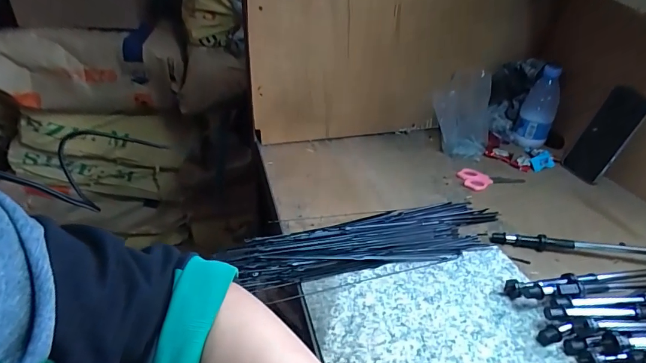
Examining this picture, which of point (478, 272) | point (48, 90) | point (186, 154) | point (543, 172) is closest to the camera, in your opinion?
point (478, 272)

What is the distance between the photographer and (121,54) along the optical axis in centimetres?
101.5

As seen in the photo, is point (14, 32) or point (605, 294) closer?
point (605, 294)

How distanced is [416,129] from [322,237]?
44.1 centimetres

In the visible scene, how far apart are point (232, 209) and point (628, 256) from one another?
976mm

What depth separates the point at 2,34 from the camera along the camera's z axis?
3.156ft

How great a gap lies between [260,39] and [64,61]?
64.2 centimetres

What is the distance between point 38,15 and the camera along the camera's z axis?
1347mm

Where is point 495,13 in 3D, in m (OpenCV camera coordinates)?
(0.366, -0.355, 0.795)

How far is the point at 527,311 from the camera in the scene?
403 millimetres

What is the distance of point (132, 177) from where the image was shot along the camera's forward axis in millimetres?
1190

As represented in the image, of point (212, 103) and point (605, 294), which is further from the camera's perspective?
point (212, 103)

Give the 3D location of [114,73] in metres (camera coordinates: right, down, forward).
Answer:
(-0.538, -0.278, 1.015)

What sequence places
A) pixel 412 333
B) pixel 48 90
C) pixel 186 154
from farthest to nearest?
1. pixel 186 154
2. pixel 48 90
3. pixel 412 333

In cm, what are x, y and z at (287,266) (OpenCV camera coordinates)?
(-3.8, 9.4, 43.6)

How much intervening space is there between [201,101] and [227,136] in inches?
5.07

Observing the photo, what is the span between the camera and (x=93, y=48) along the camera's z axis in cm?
100.9

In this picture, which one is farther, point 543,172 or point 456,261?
point 543,172

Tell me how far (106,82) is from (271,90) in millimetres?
600

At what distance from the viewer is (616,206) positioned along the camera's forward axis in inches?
23.54

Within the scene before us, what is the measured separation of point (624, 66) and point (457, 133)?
288 mm

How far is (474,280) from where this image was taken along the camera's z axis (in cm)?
43.8

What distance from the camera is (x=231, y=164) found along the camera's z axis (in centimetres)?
110.6
